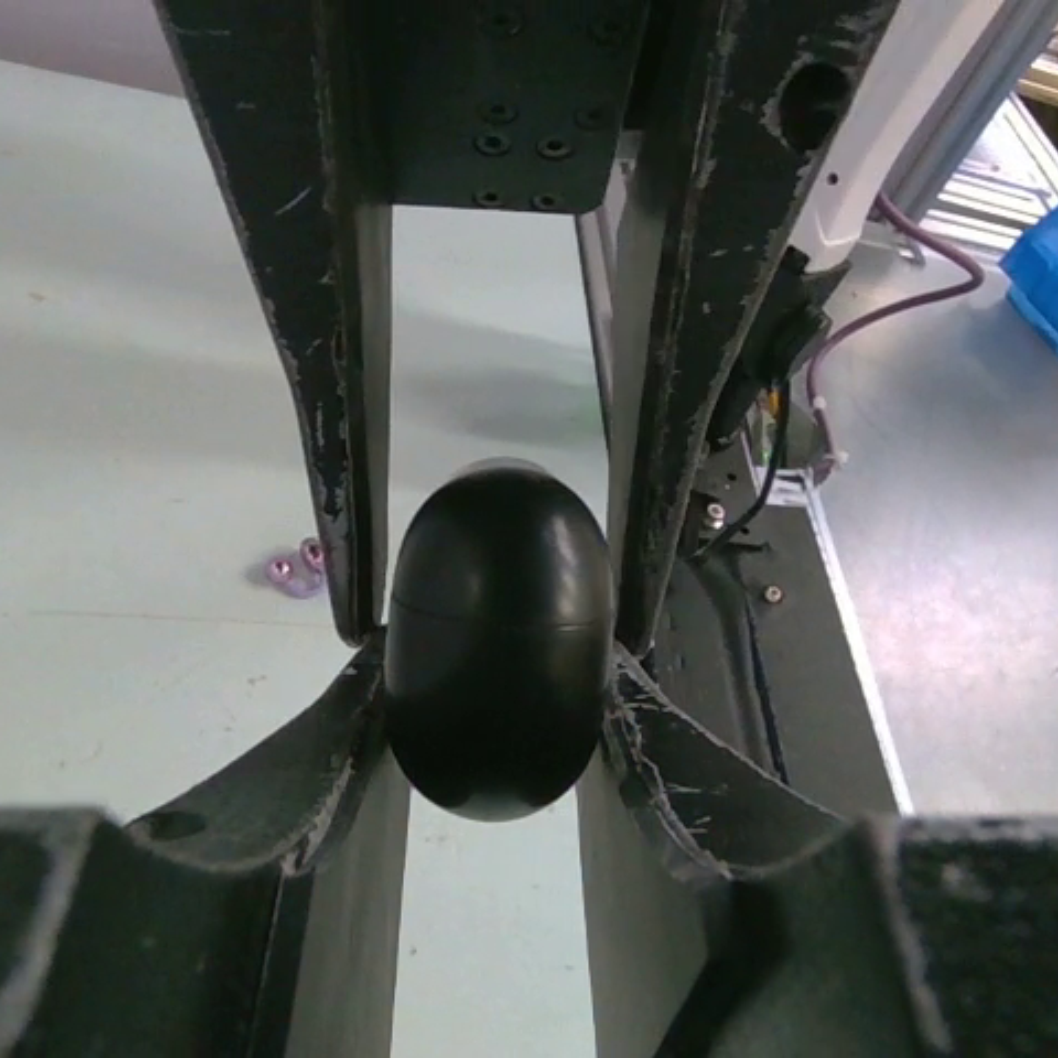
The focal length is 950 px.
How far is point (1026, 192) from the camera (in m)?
0.941
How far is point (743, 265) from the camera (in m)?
0.116
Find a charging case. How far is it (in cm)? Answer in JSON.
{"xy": [499, 552], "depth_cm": 9.3}
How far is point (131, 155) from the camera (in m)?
0.619
